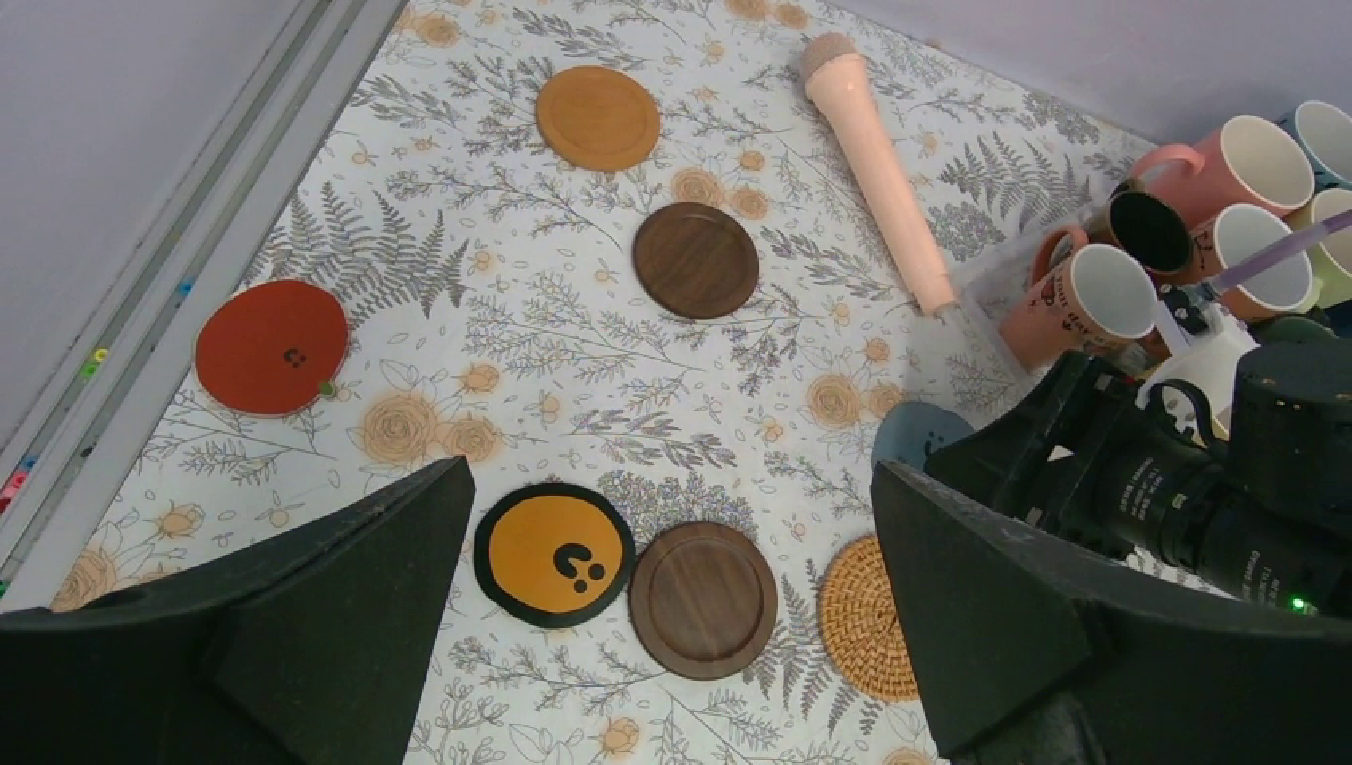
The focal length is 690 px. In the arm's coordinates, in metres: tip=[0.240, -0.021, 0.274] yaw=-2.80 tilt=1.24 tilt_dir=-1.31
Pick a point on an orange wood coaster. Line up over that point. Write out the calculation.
Orange wood coaster: pixel (598, 118)
Where the gripper would land: (567, 581)
Offset right in the picture: about 0.003 m
Offset up in the picture: about 0.327 m
Picture right, in the arm's axes = (cos(yaw), sin(yaw)) = (cos(-2.80), sin(-2.80)) = (-0.942, -0.335)
Picture up, in the arm's axes = (-sin(yaw), cos(yaw)) = (0.335, -0.942)
Move = offset right * picture right + offset up * picture up = 0.003 * (-0.942, -0.335) + 0.327 * (0.335, -0.942) = (0.107, -0.309) m
New position = tip + move = (0.240, -0.021) + (0.107, -0.309) = (0.347, -0.330) m
Distance to move = sqrt(0.107^2 + (-0.309)^2) = 0.327 m
Lined up already (within 0.02 m)? 0.327 >= 0.02, so no
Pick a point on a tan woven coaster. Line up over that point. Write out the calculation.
Tan woven coaster: pixel (856, 609)
Where the gripper would land: (567, 581)
Offset right in the picture: about 0.177 m
Offset up in the picture: about -0.013 m
Picture right, in the arm's axes = (cos(yaw), sin(yaw)) = (cos(-2.80), sin(-2.80)) = (-0.942, -0.335)
Picture up, in the arm's axes = (-sin(yaw), cos(yaw)) = (0.335, -0.942)
Move = offset right * picture right + offset up * picture up = 0.177 * (-0.942, -0.335) + (-0.013) * (0.335, -0.942) = (-0.171, -0.047) m
New position = tip + move = (0.240, -0.021) + (-0.171, -0.047) = (0.069, -0.068) m
Distance to move = sqrt((-0.171)^2 + (-0.047)^2) = 0.177 m
Lined up already (within 0.02 m)? 0.177 >= 0.02, so no
